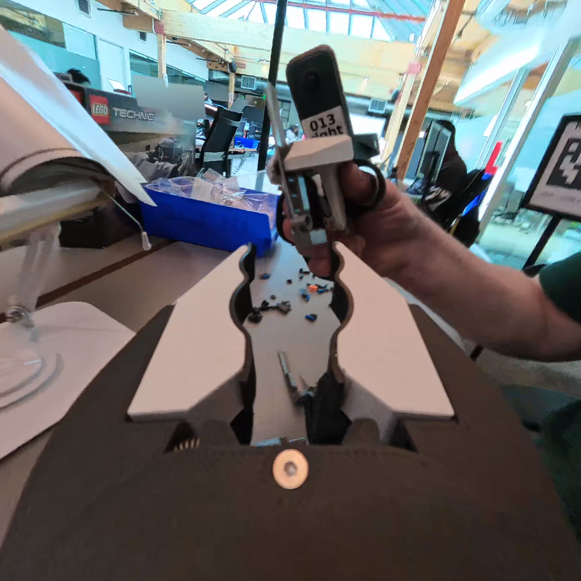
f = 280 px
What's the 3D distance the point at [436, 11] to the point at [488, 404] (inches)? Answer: About 232.9 inches apart.
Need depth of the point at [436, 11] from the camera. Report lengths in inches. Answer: That's 149.5 inches.
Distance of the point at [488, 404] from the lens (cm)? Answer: It's roughly 6.5 centimeters from the lens.
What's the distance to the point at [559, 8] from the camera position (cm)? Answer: The camera is 306.9 centimeters from the point at [559, 8].
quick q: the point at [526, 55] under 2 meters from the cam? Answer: no
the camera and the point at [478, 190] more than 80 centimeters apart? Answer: yes
